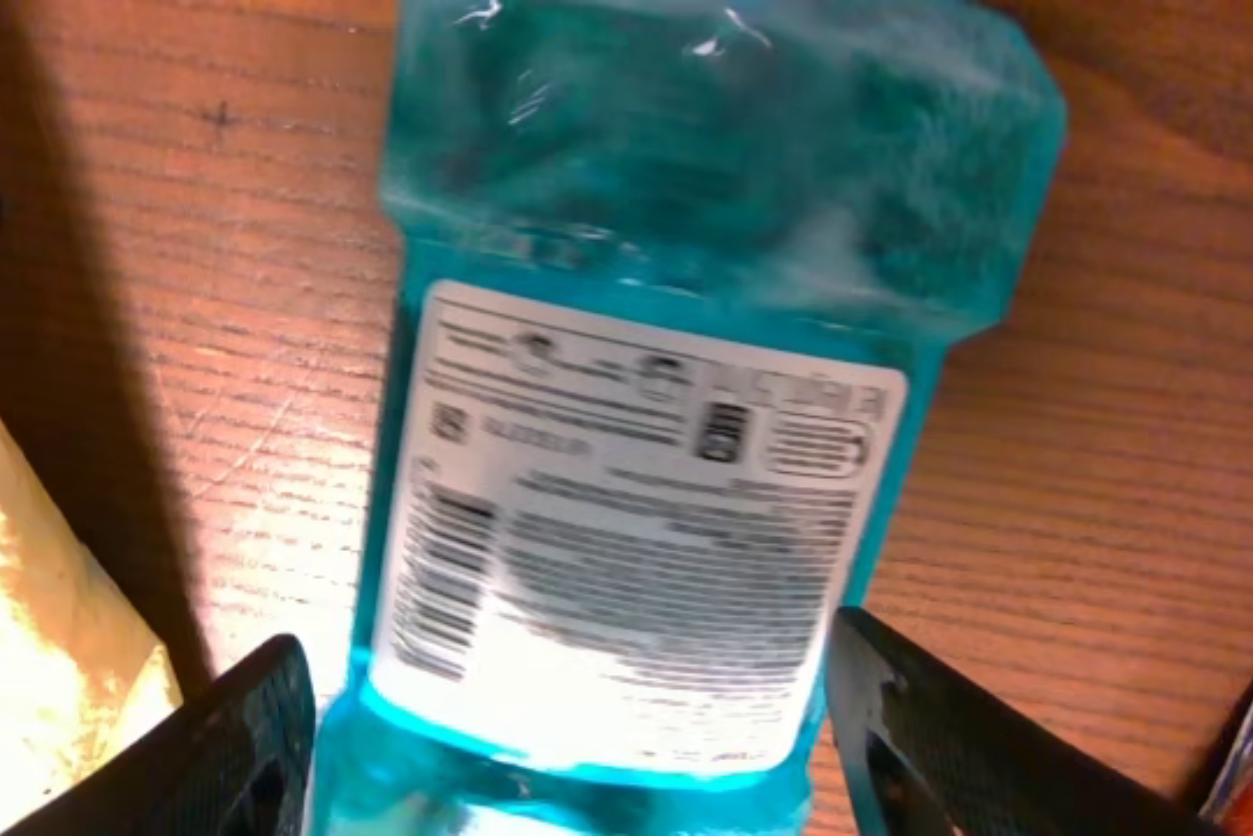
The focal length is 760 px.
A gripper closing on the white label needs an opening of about 0.05 m.
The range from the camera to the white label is 0.08 m.
